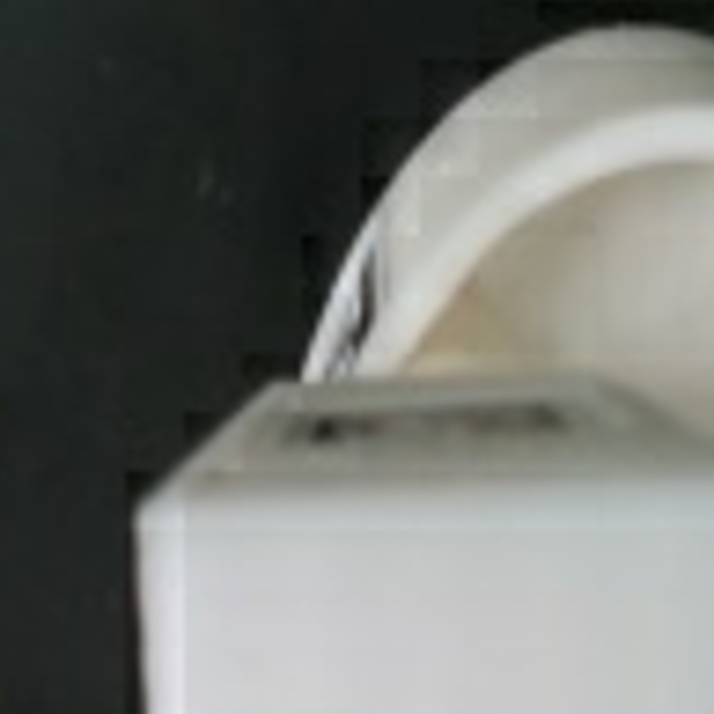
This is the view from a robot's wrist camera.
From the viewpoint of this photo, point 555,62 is 0.147 m away.
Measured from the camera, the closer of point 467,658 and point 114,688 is point 467,658.
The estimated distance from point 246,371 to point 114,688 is 0.034 m.
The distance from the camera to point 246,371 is 0.163 m.
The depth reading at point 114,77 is 0.156 m.
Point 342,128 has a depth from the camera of 0.158 m.
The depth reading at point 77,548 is 0.167 m.
